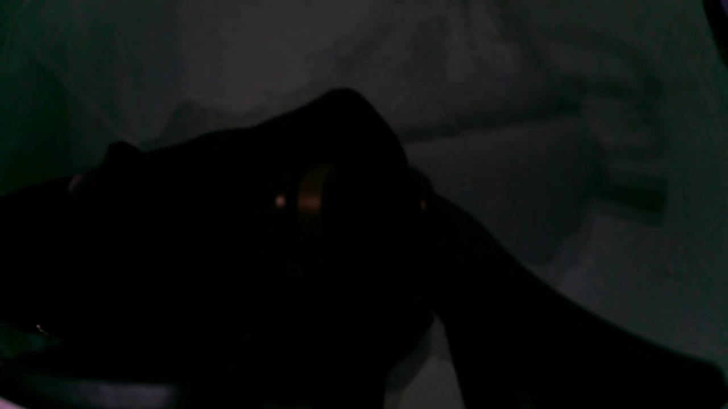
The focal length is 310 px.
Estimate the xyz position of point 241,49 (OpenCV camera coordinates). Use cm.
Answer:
(-7.3, -9.2, 18.4)

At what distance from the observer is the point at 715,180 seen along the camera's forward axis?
0.109m

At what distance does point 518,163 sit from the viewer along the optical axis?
13.1 cm

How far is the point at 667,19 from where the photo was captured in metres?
0.114

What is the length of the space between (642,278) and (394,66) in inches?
5.33

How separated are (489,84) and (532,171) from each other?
4.2 centimetres

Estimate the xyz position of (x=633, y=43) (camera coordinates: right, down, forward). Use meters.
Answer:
(0.103, -0.062, 0.118)

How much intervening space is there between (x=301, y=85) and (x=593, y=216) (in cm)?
15.0

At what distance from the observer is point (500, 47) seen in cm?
13.5

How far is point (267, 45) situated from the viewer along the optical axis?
177 millimetres

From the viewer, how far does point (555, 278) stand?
0.125 metres

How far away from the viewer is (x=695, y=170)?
0.111m

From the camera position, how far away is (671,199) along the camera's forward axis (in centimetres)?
11.3

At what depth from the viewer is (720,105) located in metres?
0.109

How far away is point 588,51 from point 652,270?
0.288 feet

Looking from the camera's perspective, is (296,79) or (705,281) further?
(296,79)

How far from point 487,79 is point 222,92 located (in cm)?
14.9

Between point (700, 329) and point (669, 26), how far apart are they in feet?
0.367

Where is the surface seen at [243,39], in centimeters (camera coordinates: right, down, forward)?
(-7.2, -9.8, 18.3)

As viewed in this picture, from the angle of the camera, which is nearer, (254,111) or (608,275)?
(608,275)
